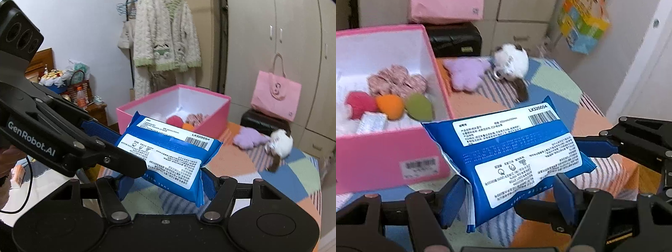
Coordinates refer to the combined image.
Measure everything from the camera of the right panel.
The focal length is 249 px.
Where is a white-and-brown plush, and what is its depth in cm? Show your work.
Position in the image: (512, 61)
Endpoints: (492, 72), (526, 72)
Size in pixels = 526 - 492 = 34 px
Actual size ≈ 7.4 cm
Distance from the camera = focal length × actual size / size in pixels = 249 × 7.4 / 34 = 54.2 cm
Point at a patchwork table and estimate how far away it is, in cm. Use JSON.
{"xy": [558, 83], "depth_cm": 59.9}
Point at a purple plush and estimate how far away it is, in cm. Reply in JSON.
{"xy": [465, 73], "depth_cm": 48.7}
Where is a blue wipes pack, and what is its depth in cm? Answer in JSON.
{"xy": [515, 159], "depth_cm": 17.5}
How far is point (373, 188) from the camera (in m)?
0.291
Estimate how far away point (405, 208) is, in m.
0.089
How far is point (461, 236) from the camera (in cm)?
27.8
